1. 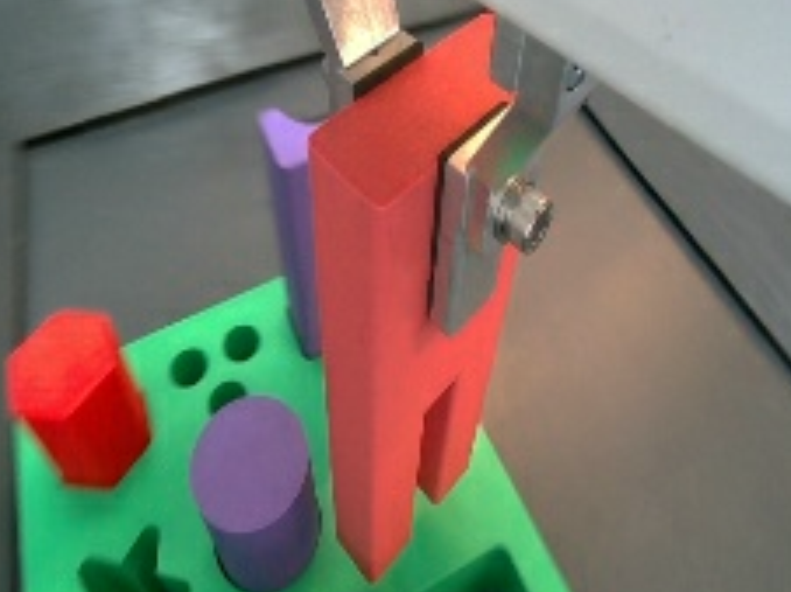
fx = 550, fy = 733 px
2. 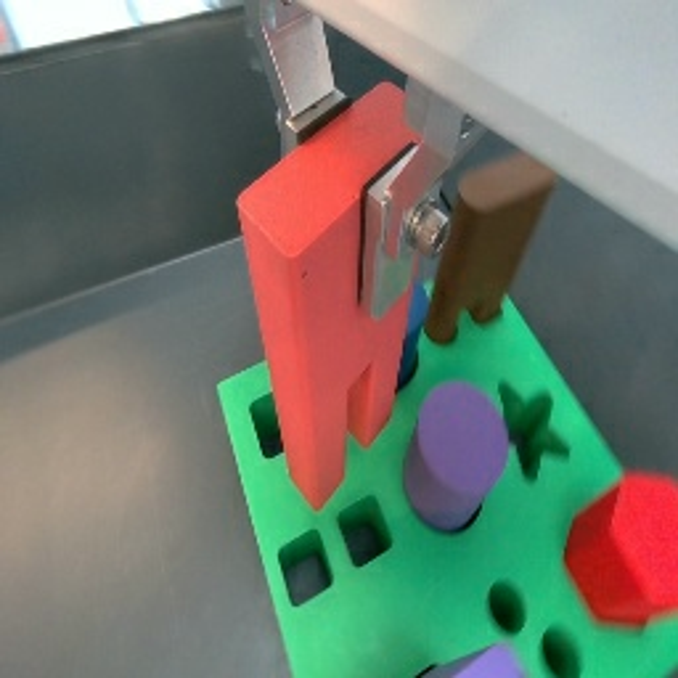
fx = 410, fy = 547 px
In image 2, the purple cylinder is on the right.
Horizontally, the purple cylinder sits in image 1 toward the left.
